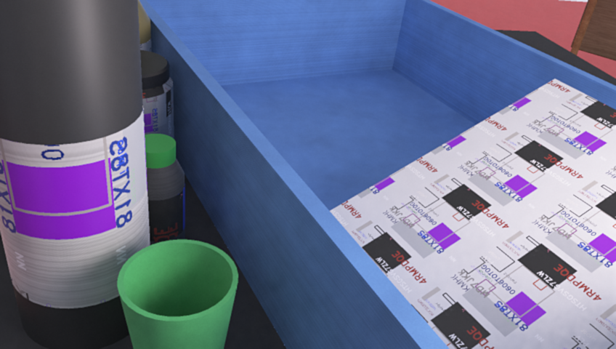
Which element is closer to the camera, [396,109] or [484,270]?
[484,270]

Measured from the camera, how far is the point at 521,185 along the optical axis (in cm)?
43.6

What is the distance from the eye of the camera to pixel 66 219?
30.7 cm

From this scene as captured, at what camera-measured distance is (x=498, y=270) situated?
38.5cm

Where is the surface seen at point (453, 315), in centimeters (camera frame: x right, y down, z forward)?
(9.6, 9.3, 36.6)

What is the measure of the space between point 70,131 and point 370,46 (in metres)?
0.605

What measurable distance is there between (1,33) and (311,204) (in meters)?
0.178

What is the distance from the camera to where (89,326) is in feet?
1.158

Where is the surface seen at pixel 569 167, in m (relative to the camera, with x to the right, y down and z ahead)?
(0.208, -0.005, 0.441)

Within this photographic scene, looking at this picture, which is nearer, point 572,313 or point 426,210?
point 572,313

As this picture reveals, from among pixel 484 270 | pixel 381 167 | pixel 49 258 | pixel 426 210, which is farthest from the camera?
pixel 381 167

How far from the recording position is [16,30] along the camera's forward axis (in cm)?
24.9

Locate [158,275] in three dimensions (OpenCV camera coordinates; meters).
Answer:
(-0.090, 0.061, 0.336)

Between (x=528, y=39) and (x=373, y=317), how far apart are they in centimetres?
98.4

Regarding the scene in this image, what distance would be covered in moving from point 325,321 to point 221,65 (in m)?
0.479

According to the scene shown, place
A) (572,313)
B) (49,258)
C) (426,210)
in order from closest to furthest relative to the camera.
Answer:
(49,258) < (572,313) < (426,210)

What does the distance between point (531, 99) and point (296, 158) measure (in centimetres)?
24.1

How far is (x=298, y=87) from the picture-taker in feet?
2.506

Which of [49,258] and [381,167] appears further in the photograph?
[381,167]

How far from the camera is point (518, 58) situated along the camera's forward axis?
2.127 ft

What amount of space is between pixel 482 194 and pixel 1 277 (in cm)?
36.9

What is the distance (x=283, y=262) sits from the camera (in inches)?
14.31

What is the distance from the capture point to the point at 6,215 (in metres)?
0.311
